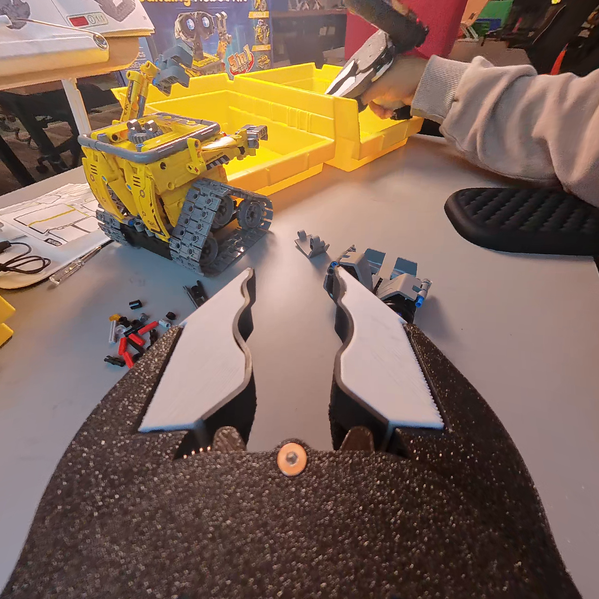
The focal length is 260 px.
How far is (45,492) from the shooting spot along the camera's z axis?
14.6 centimetres

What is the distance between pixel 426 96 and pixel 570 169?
21.8 cm

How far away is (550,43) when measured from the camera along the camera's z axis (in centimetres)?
206.9

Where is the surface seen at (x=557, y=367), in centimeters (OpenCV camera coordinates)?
(20.5, 5.4, 20.1)

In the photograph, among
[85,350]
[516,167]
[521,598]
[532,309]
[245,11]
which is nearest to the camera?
[521,598]

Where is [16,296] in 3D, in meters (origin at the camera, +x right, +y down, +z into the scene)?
(-0.279, -0.002, 0.252)

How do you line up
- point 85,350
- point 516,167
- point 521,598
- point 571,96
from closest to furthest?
point 521,598
point 85,350
point 571,96
point 516,167

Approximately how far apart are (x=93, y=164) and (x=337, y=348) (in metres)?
0.27

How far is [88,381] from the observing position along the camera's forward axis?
0.20 metres

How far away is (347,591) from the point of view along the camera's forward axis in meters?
0.04

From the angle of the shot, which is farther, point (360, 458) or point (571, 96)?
point (571, 96)

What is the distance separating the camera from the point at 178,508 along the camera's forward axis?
0.04 metres

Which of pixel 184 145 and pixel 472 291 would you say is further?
pixel 472 291

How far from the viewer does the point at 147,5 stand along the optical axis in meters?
0.42

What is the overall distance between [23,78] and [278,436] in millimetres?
378

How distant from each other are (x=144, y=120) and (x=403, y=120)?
430 mm

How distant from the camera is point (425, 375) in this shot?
0.07 meters

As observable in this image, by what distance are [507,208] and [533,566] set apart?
1.275 feet

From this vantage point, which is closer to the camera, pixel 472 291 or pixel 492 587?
pixel 492 587

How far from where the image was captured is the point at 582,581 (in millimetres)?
127

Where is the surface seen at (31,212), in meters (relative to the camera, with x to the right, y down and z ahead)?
(-0.325, -0.106, 0.311)

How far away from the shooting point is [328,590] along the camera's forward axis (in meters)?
0.04

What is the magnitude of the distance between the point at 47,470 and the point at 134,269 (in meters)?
0.18
